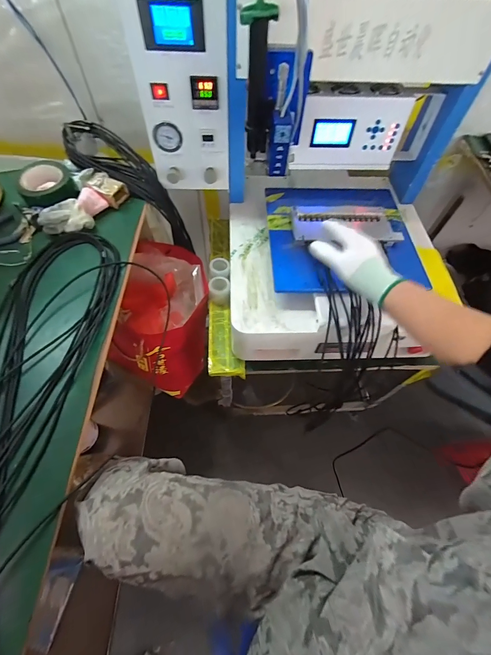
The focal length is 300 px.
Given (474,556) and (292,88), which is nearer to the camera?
(474,556)

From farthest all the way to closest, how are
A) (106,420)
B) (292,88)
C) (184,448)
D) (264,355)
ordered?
(184,448) → (106,420) → (264,355) → (292,88)

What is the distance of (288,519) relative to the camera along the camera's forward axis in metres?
0.405

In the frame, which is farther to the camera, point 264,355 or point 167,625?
point 167,625

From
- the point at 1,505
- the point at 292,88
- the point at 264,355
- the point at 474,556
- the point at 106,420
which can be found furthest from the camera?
the point at 106,420

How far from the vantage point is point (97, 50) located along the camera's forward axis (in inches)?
25.50

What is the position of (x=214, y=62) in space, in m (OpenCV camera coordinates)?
(-0.052, -0.439, 0.491)

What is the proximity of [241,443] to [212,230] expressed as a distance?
0.702 metres

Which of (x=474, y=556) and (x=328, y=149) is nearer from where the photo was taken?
(x=474, y=556)

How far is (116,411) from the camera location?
2.860 feet

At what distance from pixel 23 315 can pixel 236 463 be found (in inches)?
30.15

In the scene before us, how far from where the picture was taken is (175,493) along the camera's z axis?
0.378 m

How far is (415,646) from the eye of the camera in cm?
17.2

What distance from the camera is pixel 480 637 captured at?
0.147 metres

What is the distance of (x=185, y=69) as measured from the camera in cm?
49.6

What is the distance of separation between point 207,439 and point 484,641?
91.9cm

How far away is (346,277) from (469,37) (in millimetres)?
448

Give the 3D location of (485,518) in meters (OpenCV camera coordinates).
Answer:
(0.163, 0.130, 0.201)

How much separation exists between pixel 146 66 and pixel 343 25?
0.317m

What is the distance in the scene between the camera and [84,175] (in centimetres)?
61.6

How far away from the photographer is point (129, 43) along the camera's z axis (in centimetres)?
46.6

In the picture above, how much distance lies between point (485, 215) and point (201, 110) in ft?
3.067

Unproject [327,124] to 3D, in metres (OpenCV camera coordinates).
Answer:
(0.160, -0.397, 0.580)
